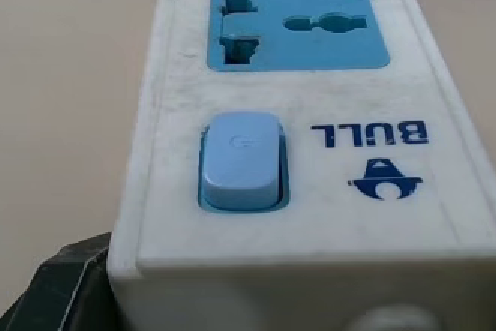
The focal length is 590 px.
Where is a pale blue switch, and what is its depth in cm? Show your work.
Position in the image: (242, 141)
Endpoints: (201, 160), (280, 161)
Apparent size = √((280 - 201)² + (161 - 160)²) = 79 px
Actual size ≈ 1.1 cm
Distance = focal length · actual size / apparent size = 590 · 1.1 / 79 = 8.2 cm
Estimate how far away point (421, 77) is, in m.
0.103
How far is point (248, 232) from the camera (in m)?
0.077
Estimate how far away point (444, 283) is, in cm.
7.7
